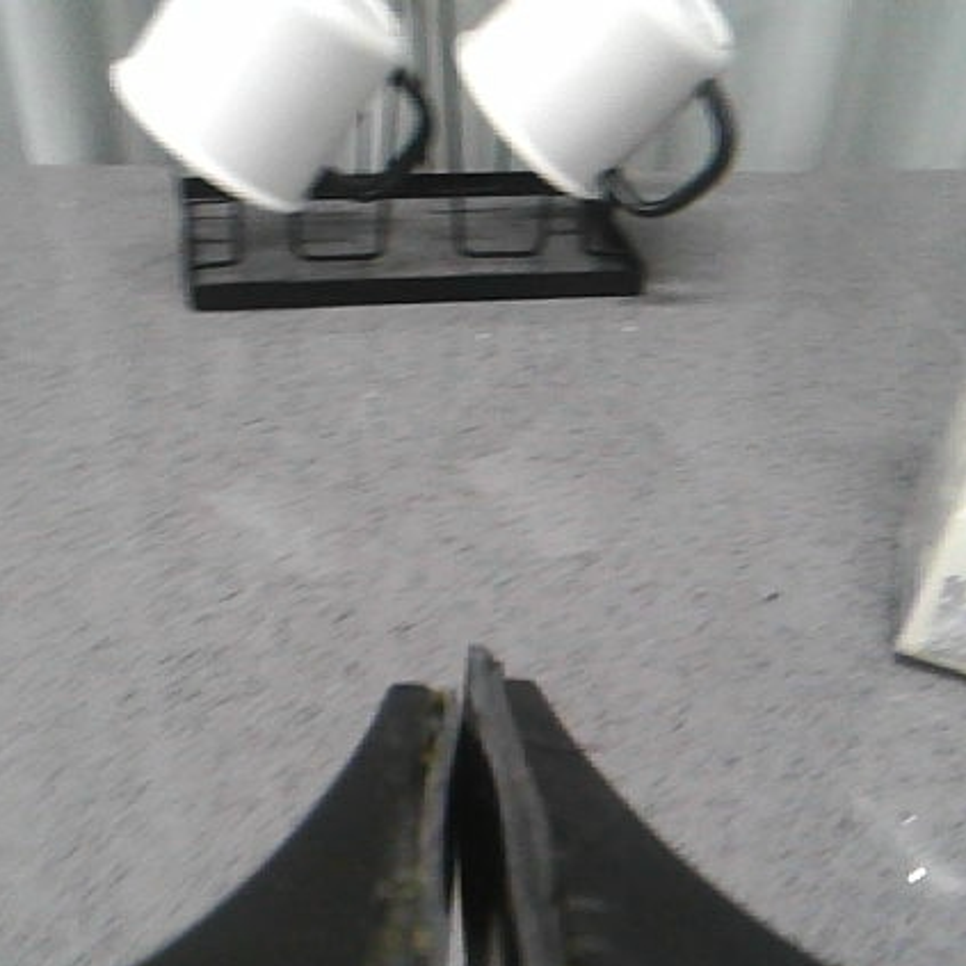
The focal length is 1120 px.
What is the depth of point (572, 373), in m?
0.499
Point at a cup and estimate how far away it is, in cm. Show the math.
Pixel: (576, 81)
Edge pixels: (480, 108), (729, 108)
Apparent span = 729 - 480 = 249 px
Physical span ≈ 10.6 cm
Depth = focal length × physical span / apparent span = 1120 × 10.6 / 249 = 47.7 cm
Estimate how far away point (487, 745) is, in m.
0.103
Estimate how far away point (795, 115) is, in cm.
71.7
